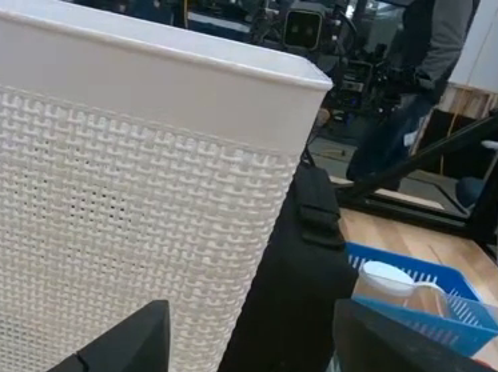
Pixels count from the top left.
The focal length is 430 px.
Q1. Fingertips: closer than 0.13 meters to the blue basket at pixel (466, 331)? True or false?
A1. false

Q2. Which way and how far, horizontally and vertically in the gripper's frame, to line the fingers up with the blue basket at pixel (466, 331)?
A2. 0.188 meters to the right; 0.128 meters down

